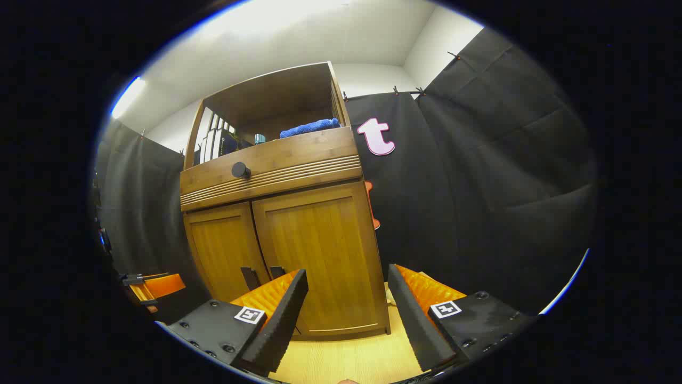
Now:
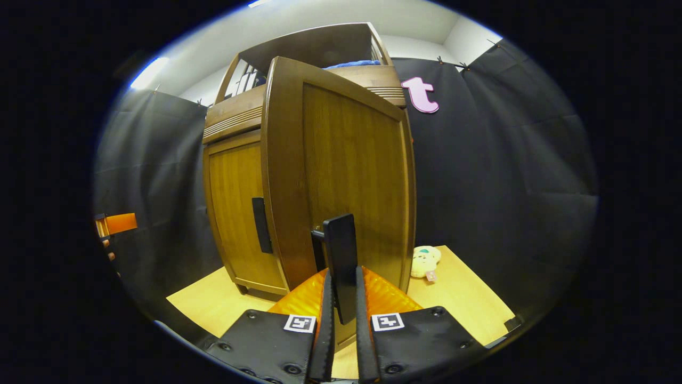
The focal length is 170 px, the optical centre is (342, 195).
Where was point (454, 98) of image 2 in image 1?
[409, 131]
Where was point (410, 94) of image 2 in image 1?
[366, 140]
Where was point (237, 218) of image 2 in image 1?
[228, 281]
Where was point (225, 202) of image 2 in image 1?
[214, 267]
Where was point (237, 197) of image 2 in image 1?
[225, 263]
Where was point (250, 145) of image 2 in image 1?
[228, 219]
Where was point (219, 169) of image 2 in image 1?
[202, 238]
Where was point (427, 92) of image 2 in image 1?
[382, 132]
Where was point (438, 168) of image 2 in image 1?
[400, 205]
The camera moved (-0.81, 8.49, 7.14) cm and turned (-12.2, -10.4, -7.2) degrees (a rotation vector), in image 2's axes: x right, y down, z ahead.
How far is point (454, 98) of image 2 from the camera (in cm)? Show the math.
In image 1: (409, 131)
Lens distortion: too large to triangulate
Estimated depth ≈ 67.8 cm
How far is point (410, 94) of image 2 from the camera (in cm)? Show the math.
In image 1: (366, 140)
Lens distortion: too large to triangulate
Estimated depth ≈ 74.6 cm
